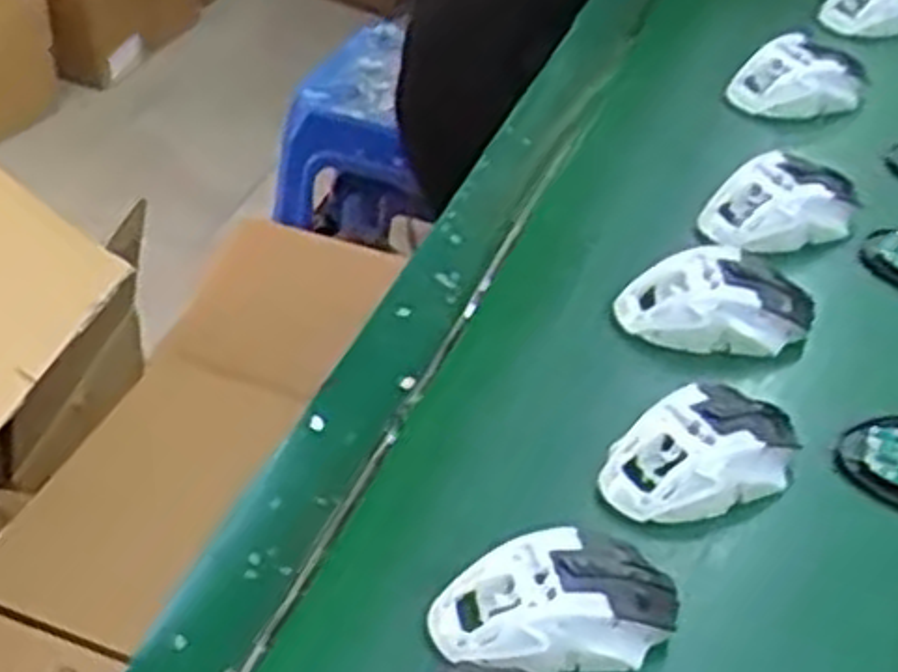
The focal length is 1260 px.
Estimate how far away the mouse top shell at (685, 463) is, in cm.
66.7
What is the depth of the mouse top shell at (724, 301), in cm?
76.2
